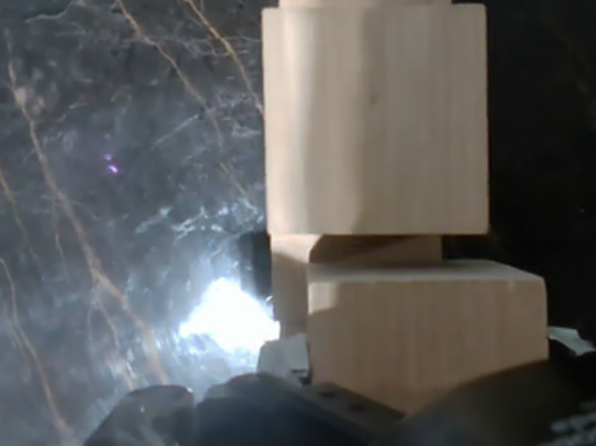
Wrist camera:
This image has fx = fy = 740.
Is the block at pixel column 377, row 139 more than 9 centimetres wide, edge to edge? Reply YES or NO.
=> NO.
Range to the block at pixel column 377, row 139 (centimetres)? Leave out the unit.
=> 19
